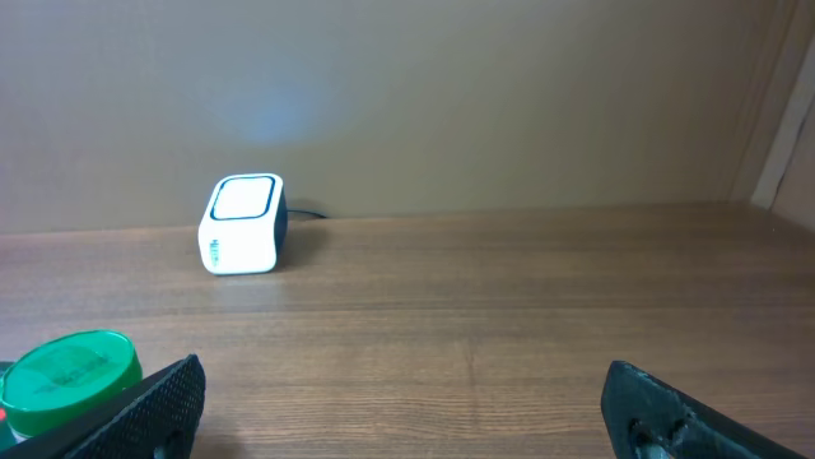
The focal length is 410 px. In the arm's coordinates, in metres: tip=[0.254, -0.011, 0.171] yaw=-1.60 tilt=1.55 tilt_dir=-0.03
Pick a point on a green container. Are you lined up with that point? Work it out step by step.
Green container: pixel (80, 369)
Going straight down, the gripper lands: below the picture
Gap right in the picture ~ -0.198 m
Gap up in the picture ~ 0.113 m
Picture right, in the arm's axes = (cos(yaw), sin(yaw)) = (cos(-1.60), sin(-1.60)) = (-0.029, -1.000)
Picture up, in the arm's axes = (-sin(yaw), cos(yaw)) = (1.000, -0.029)
Move = gap right * picture right + gap up * picture up = -0.198 * (-0.029, -1.000) + 0.113 * (1.000, -0.029) = (0.119, 0.195) m
New position = tip + move = (0.254, -0.011) + (0.119, 0.195) = (0.373, 0.184) m
Distance to move = sqrt(0.119**2 + 0.195**2) = 0.228 m
Lined up (within 0.02 m)? 0.228 >= 0.02, so no
